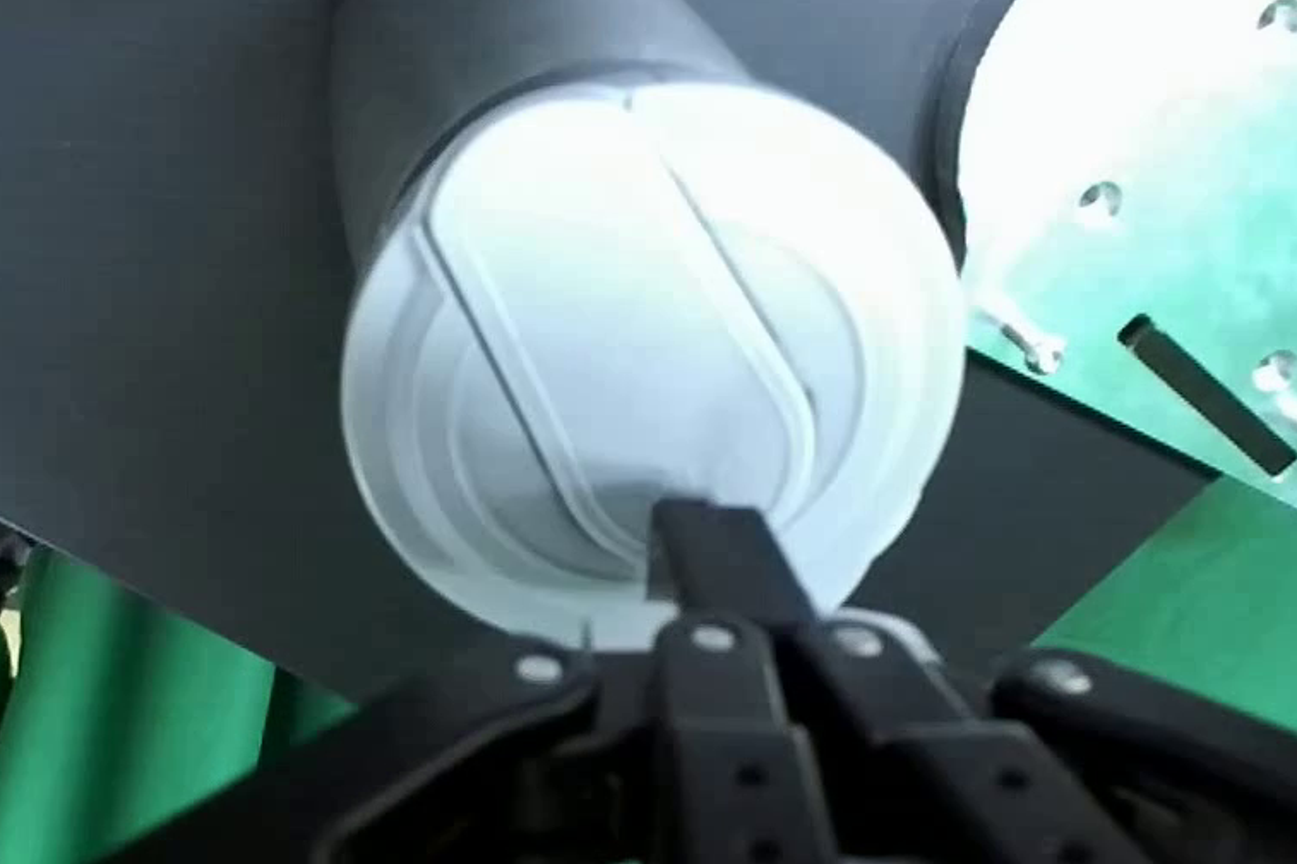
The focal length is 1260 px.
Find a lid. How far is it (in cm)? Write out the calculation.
Pixel: (660, 307)
Edges: (345, 363), (962, 363)
Size in pixels = 962 - 345 = 617 px
True size ≈ 8.6 cm
Distance from the camera = focal length × true size / size in pixels = 1260 × 8.6 / 617 = 17.6 cm
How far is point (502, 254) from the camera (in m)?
0.159
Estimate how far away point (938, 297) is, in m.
0.172
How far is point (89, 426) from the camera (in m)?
0.424
